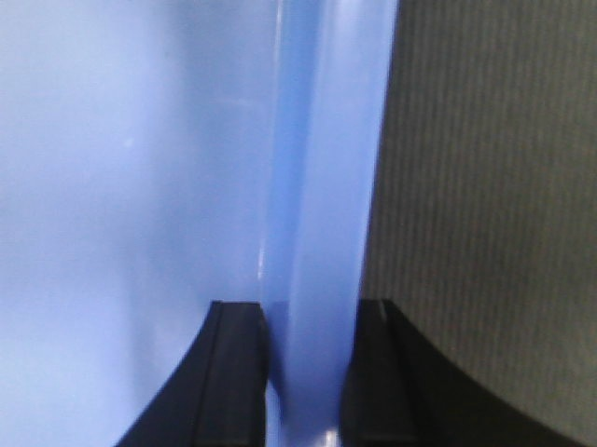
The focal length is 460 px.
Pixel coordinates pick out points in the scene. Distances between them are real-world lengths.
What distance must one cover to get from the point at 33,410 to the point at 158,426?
0.10m

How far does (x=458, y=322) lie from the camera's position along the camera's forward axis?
139 millimetres

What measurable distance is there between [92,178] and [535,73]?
12.0cm

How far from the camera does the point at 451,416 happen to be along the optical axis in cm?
6.6

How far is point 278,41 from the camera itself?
0.11 m

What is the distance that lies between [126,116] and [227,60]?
1.13 inches

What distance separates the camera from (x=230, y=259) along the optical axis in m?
0.13

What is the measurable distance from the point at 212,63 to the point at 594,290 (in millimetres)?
126

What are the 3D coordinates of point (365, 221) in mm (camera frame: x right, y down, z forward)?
(13, 3, 92)

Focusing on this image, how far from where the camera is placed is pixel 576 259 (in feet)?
0.44

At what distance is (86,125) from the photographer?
11.5 cm

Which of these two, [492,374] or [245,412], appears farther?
[492,374]

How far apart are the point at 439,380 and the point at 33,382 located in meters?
0.13

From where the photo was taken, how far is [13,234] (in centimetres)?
11.7

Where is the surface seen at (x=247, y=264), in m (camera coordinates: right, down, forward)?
(-0.014, 0.016, 0.130)

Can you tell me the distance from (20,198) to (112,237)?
2.3cm

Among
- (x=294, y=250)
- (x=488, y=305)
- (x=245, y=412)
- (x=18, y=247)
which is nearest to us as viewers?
(x=245, y=412)

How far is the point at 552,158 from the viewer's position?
13.0 centimetres

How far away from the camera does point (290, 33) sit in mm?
109

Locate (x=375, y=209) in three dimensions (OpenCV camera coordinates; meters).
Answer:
(0.023, 0.001, 0.134)

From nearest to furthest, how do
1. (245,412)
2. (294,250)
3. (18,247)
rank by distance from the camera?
(245,412)
(294,250)
(18,247)
